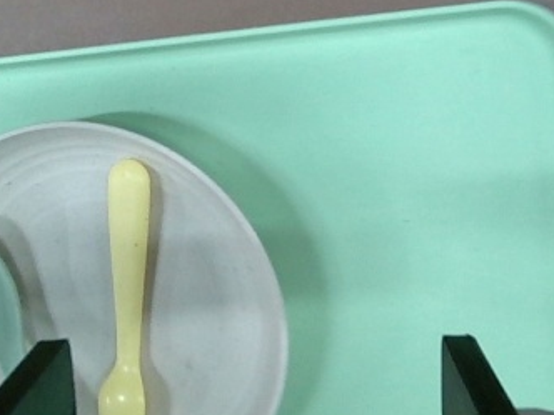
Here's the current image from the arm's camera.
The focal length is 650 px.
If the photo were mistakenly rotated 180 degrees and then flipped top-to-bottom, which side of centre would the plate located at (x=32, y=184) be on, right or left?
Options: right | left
right
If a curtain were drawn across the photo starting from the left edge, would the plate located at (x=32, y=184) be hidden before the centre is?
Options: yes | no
yes
